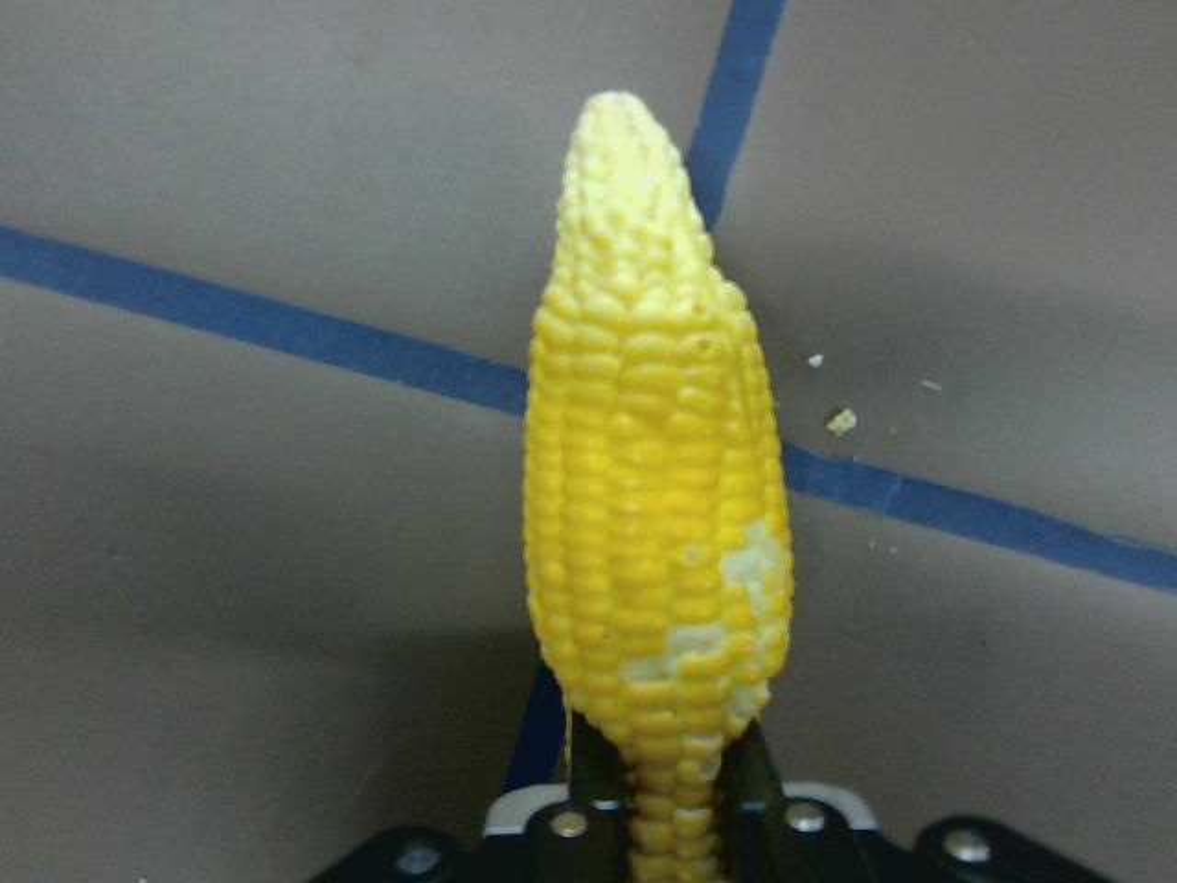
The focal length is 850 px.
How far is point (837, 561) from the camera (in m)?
0.188
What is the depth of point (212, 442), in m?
0.178
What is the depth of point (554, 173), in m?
0.169
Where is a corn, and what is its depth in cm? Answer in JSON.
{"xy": [655, 519], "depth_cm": 12.6}
